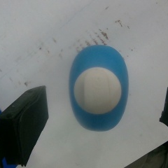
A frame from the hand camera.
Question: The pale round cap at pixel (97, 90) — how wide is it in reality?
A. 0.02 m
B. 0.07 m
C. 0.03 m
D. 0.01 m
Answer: C. 0.03 m

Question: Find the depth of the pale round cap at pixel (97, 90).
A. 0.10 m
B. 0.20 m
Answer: A. 0.10 m

